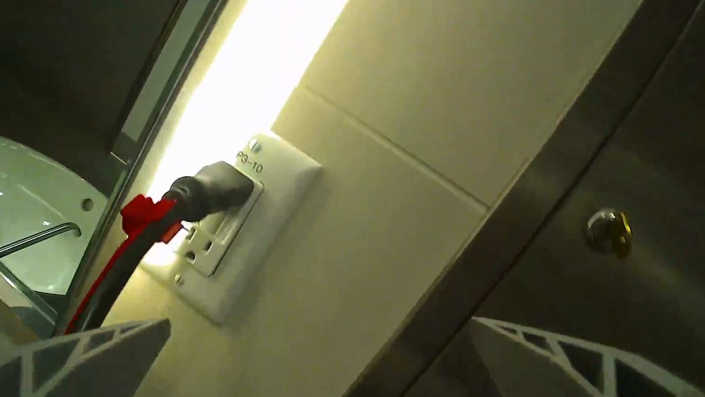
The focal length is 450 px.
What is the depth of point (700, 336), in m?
0.19
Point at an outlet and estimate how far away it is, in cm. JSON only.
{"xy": [242, 229], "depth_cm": 22.3}
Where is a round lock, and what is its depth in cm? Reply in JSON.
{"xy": [605, 232], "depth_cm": 18.8}
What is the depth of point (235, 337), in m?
0.24
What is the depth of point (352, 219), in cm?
21.3
